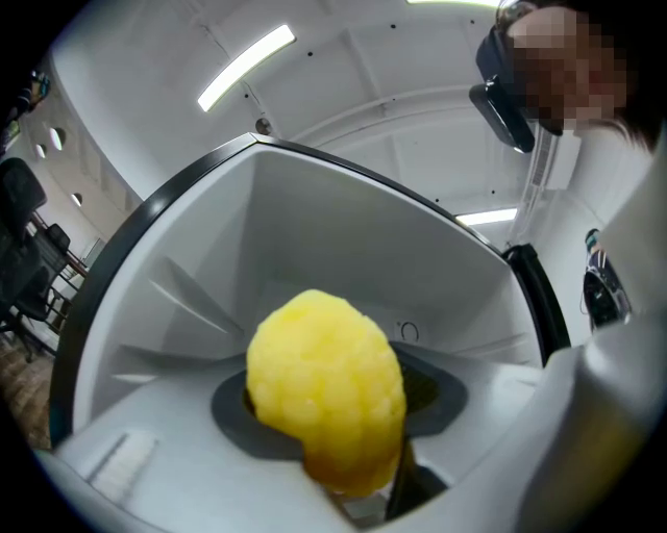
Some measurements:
Question: Tell me how much more distant pixel column 439, row 148 is than pixel column 394, row 240. Use centimeters. Just the number.
Answer: 143.6

Question: What distance is pixel column 315, row 197 from the camera at in centimeters? Just the number.
Answer: 13.6

Question: For this image, determine the depth of the corn near column 327, row 401. Use centimeters. Just the number.
Answer: 6.0

Question: Is pixel column 312, row 253 less than 9 centimetres out from the lens? Answer yes or no.
Answer: No.

Question: Now determine: pixel column 368, row 384 or pixel column 321, row 198, which is farther from the camera?
Answer: pixel column 321, row 198

Question: How far into the scene is pixel column 437, row 279, counting from the camera in centimeters? Just the number.
Answer: 22.2

Question: Between the corn near column 327, row 401 and pixel column 394, row 240, how far is it in centimeters? Just the number.
Answer: 16.0

